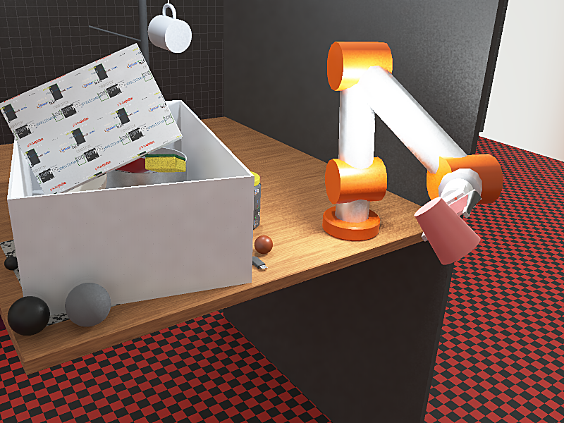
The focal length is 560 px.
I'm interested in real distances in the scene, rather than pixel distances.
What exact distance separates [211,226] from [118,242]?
6.40 inches

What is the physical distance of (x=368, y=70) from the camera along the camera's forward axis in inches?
46.27

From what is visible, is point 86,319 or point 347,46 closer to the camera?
point 86,319

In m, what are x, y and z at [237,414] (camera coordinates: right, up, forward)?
(-0.164, -0.741, 2.058)

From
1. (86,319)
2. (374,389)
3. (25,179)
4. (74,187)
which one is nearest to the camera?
(86,319)

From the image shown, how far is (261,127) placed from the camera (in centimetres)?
203.0

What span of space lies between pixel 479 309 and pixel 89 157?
7.200ft

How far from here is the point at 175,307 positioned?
1002mm

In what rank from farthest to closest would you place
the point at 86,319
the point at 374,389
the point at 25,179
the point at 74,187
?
the point at 374,389 > the point at 25,179 > the point at 74,187 > the point at 86,319

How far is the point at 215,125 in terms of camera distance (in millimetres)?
2104

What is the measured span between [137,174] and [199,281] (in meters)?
0.361

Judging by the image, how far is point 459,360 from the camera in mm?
2397

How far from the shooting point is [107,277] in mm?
975

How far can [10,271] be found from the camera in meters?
1.090

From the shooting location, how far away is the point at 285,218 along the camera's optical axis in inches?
53.92

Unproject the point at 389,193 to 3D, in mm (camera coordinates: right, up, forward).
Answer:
(296, 50, 1553)

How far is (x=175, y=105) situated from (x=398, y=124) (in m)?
0.638

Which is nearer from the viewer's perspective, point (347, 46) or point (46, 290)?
point (46, 290)

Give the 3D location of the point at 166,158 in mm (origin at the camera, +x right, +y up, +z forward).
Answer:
(-244, 111, 1192)

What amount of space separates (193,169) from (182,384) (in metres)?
1.090

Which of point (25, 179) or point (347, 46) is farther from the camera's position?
point (25, 179)

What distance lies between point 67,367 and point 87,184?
48.40 inches

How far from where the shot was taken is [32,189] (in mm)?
1452
